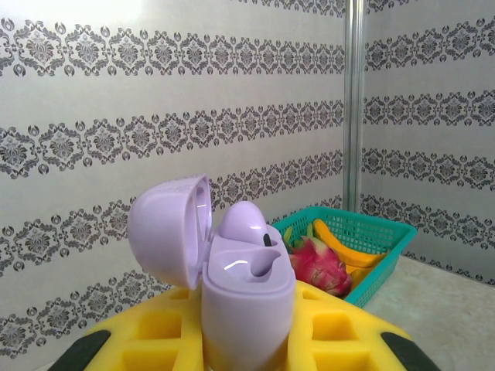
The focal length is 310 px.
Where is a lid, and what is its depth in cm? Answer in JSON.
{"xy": [168, 227], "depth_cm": 6.4}
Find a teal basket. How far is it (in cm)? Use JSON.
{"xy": [365, 233], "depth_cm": 70.1}
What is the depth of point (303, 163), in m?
0.775
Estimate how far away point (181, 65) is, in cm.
53.9
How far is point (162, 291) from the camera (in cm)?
59.0
